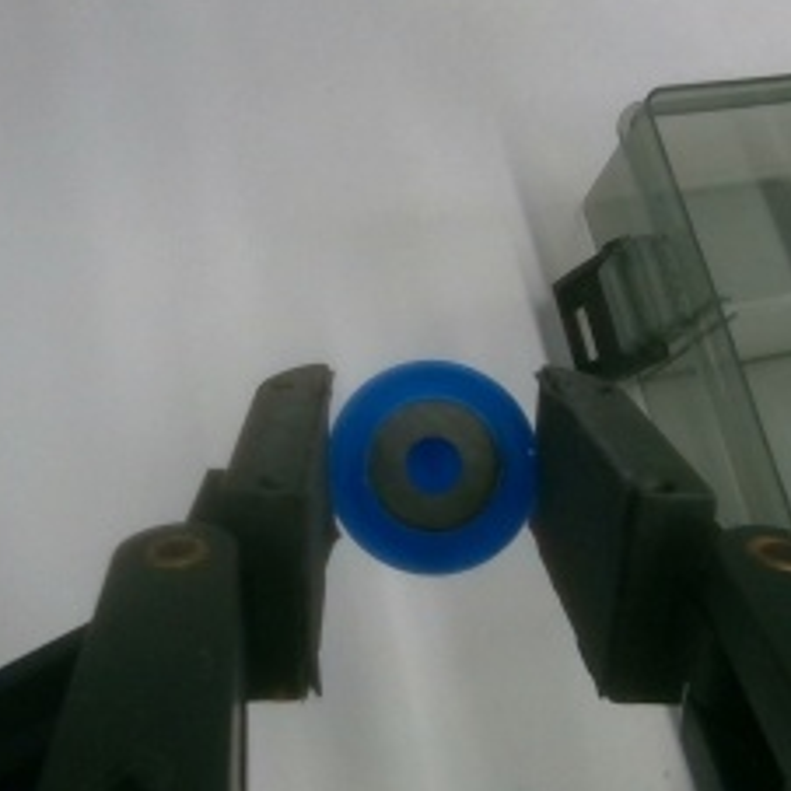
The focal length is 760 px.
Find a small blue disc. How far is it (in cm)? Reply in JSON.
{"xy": [421, 383], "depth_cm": 8.6}
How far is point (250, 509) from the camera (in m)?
0.070
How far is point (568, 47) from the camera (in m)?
0.209
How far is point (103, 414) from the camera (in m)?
0.164
